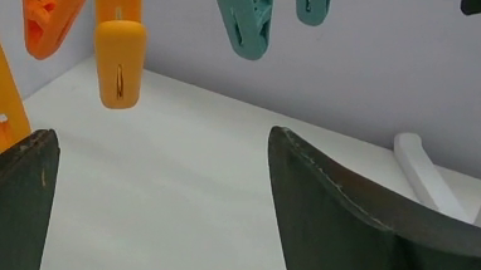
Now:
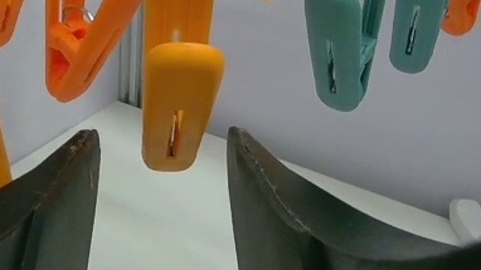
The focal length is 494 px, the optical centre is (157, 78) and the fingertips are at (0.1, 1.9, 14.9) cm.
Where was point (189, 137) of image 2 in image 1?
[130, 82]
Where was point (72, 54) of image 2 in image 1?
[44, 23]
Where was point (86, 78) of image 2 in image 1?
[56, 41]
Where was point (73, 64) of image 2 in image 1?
[46, 31]
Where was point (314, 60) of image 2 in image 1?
[225, 22]
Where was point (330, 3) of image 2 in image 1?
out of view
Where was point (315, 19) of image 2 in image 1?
out of view
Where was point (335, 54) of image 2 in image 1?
[238, 18]
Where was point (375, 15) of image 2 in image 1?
out of view
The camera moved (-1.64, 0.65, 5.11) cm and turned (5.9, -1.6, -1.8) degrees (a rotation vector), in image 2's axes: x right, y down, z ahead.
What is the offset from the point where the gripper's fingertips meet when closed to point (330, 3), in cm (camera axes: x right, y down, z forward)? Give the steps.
In image 1: out of view, so can't triangulate
Depth ~ 13.6 cm
Right of the camera = (x - centre x) * depth / focal length = (330 - 157) * 13.6 / 494 = 4.8 cm
Down from the camera = (y - centre y) * depth / focal length = (3 - 78) * 13.6 / 494 = -2.1 cm
Offset = (right, down, depth) - fingertips = (4.8, -2.1, 13.6) - (0.1, 1.9, 14.9) = (4.7, -4.0, -1.3) cm
If I closed now, would that point be between the fingertips? no
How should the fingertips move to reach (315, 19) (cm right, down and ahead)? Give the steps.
In image 1: out of view, so can't triangulate
Depth ~ 14.1 cm
Right of the camera = (x - centre x) * depth / focal length = (315 - 157) * 14.1 / 494 = 4.5 cm
Down from the camera = (y - centre y) * depth / focal length = (19 - 78) * 14.1 / 494 = -1.7 cm
Offset = (right, down, depth) - fingertips = (4.5, -1.7, 14.1) - (0.1, 1.9, 14.9) = (4.4, -3.6, -0.8) cm
If I closed now, would that point be between the fingertips? no
